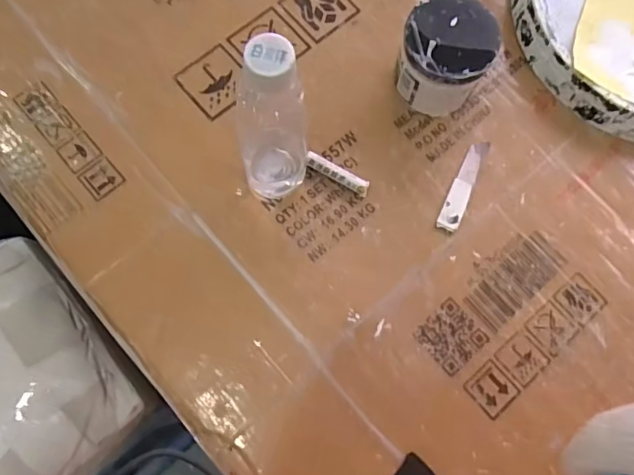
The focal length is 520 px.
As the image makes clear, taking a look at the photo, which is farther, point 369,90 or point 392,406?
point 369,90

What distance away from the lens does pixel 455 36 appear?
44.2 centimetres

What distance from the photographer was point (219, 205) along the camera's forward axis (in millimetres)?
476

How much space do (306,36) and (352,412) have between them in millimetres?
358

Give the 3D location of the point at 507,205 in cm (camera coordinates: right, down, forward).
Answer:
(17.8, -3.0, 48.9)

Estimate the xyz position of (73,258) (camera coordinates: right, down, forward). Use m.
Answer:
(-0.214, 0.019, 0.460)

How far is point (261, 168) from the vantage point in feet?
1.527

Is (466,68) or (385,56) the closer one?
(466,68)

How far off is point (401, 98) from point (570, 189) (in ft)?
0.594

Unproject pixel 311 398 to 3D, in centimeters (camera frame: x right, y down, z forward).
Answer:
(-0.4, 13.5, 43.7)

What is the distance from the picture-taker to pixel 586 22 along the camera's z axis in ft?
1.650

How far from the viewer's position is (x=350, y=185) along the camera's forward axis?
1.559 ft

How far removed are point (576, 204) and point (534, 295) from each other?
100 millimetres

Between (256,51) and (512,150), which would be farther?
(512,150)

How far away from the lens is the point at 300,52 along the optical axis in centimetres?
51.5

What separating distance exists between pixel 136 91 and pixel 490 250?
0.362 m

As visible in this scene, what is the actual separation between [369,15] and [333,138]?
0.138 m

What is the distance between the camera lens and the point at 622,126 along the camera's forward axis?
493 mm

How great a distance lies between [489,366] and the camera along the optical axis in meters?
0.451

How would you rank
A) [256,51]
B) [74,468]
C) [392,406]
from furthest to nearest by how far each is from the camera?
[74,468] → [392,406] → [256,51]

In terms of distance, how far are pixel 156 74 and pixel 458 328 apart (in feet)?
1.201

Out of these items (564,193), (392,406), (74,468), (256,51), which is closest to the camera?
(256,51)

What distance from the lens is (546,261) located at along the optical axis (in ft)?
1.566
